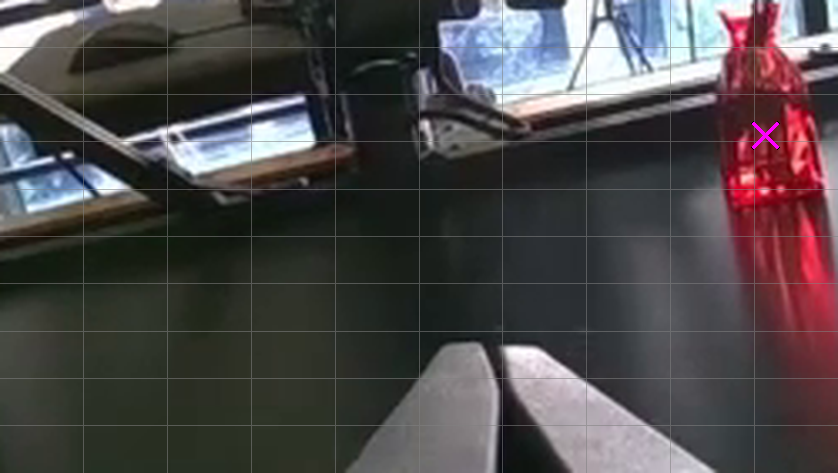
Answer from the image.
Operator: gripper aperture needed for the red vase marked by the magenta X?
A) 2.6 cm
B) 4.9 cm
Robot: B
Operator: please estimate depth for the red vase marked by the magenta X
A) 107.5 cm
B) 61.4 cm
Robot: B
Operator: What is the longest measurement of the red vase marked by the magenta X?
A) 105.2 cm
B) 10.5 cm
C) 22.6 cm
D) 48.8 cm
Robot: B
